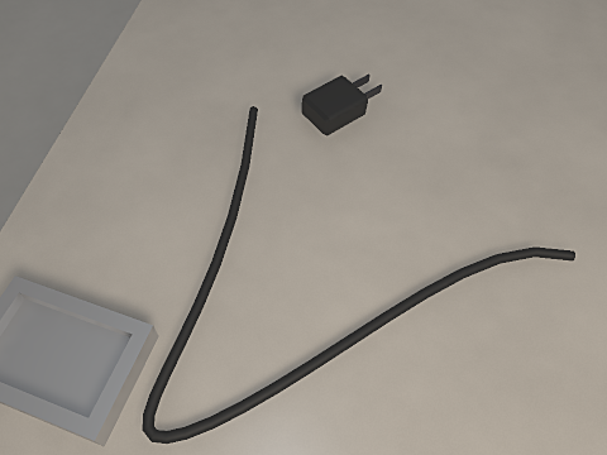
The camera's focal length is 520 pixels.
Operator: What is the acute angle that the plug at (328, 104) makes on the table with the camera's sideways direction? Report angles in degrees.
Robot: 38°
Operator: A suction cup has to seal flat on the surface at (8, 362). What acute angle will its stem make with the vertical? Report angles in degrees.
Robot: 0°
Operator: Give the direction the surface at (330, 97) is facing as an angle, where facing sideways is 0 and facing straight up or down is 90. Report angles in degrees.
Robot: 90°
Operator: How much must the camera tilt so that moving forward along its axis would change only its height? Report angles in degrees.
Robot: 32°
